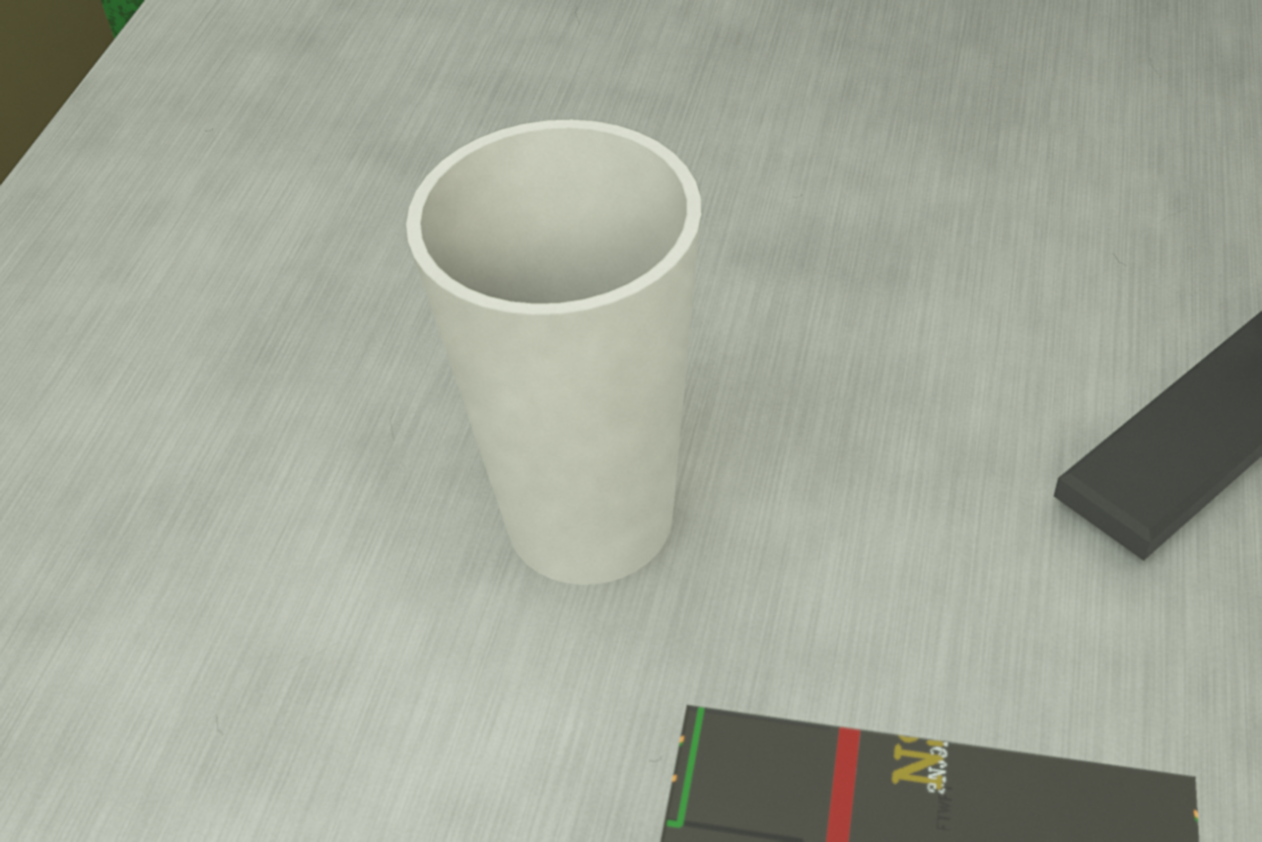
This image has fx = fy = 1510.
The camera is separated from point (1083, 708) by 37 centimeters.
The distance between the lens and the cup @ (576, 366) is 33 centimeters.
Taking depth into account, point (376, 819) and the cup @ (576, 366) are 12 centimeters apart.
As far as I can tell, point (75, 440) is 45 centimeters from the camera.
From point (347, 334) to point (523, 686) it is 14 centimeters.
The estimated depth of point (1242, 81) from the camera is 54 centimeters.
Comparing point (347, 334) and point (523, 686), the smaller distance from the camera belongs to point (523, 686).
The distance from the camera to point (376, 819) is 36 centimeters.
